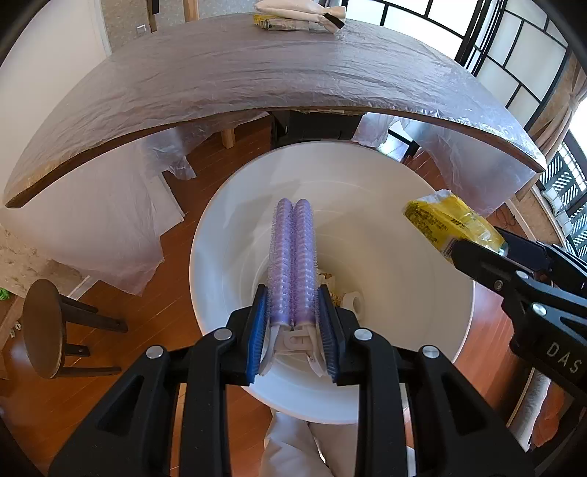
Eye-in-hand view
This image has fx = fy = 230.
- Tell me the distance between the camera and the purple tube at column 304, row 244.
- about 4.8 inches
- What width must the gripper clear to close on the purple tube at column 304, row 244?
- about 0.5 inches
